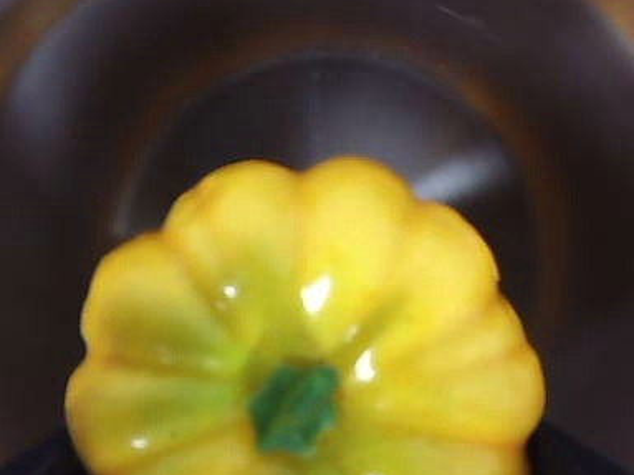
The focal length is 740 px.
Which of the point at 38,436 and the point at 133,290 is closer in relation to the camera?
the point at 133,290

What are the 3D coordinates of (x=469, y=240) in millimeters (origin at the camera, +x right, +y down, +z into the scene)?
(22, 1, 107)

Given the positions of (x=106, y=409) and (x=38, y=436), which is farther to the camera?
(x=38, y=436)

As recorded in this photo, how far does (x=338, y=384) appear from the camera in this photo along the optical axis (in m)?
0.099

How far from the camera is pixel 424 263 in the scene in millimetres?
103

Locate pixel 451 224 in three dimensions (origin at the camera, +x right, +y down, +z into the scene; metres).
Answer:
(0.019, -0.002, 0.108)

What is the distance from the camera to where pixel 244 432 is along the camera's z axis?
0.098 meters

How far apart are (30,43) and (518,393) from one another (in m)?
0.105

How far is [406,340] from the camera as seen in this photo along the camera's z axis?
101 millimetres

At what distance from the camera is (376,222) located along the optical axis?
10.3 centimetres

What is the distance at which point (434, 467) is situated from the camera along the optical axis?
0.318 feet

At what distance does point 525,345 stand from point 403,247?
23 mm

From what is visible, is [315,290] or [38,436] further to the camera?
[38,436]

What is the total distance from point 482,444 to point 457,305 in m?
0.019

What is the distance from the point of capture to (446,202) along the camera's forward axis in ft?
0.669

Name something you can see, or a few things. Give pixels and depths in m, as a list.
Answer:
- pumpkin [308, 398]: 0.095 m

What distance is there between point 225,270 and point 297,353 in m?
0.015

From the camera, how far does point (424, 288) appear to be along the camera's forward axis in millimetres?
102
